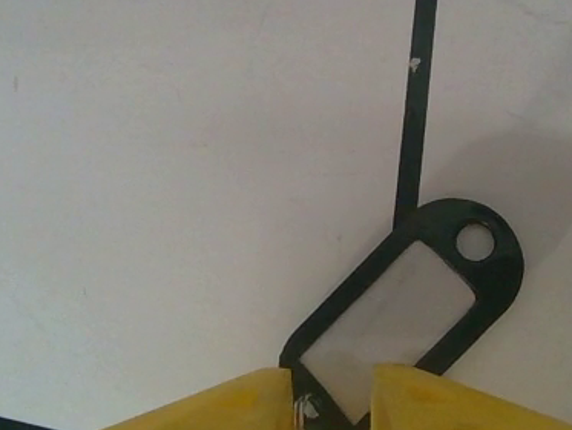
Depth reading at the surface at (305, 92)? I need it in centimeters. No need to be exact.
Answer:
11
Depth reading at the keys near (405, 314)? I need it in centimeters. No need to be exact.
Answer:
10
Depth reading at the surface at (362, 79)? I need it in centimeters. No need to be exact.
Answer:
11
